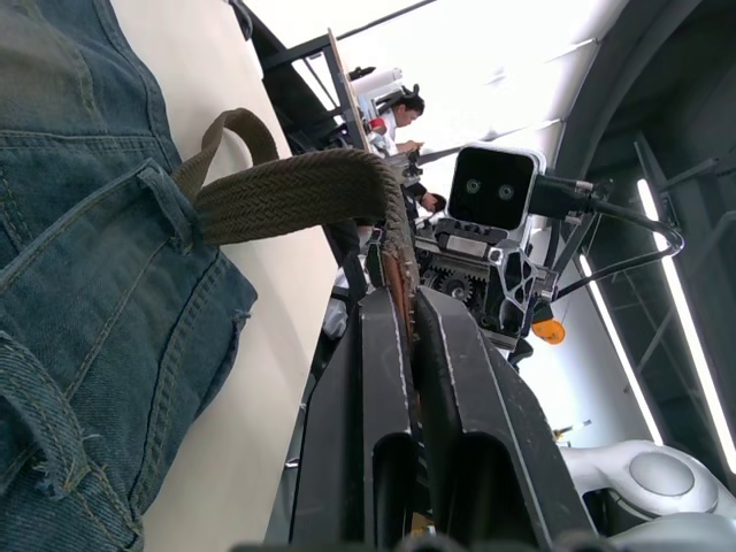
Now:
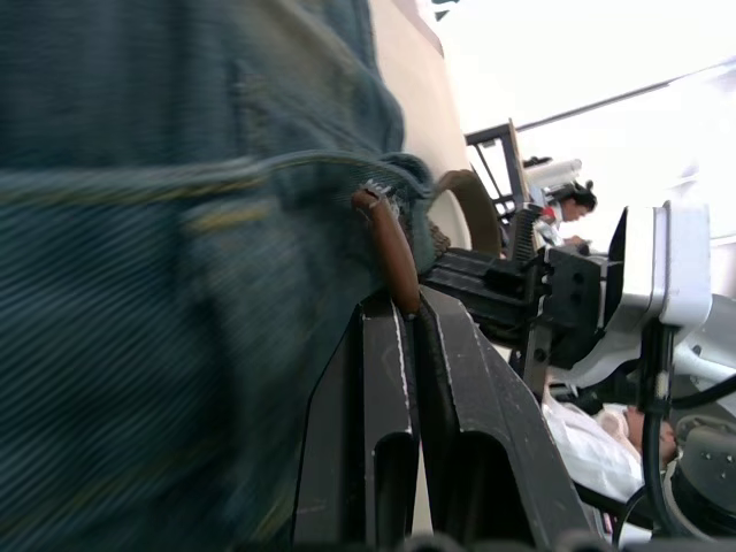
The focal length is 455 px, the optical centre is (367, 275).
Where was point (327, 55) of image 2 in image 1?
[50, 71]
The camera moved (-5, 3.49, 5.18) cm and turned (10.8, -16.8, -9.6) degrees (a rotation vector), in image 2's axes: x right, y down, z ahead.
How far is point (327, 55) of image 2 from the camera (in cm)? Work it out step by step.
Match in image 1: (50, 71)
Lens distortion: small
Without the rotation = (50, 71) rotated by (-10.8, 16.8, 9.6) degrees = (255, 155)
Disparity in y = 155 − 55 = 100 px
Pixels from centre = 155 − 275 = -120 px
Depth = (focal length × move down − pixels from centre × move ahead) ÷ disparity = (455 × 3.49 − (-120) × 5.18) ÷ 100 = (1587.95 − (-621.6)) ÷ 100 = 2209.55 ÷ 100 = 22.1 cm
